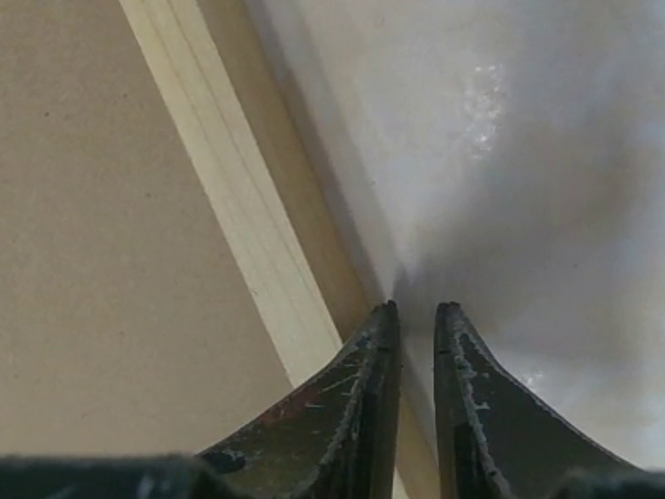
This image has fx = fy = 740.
The 3D distance between point 191,275 and point 145,235 comes to 0.5in.
The estimated depth of point 104,281 from the camera is 6.7in.
The scene depth at point 145,235 is 6.4in.
The distance between the camera and point 191,275 comes out to 6.4in.
The range from the camera to point 545,419 is 3.4in.
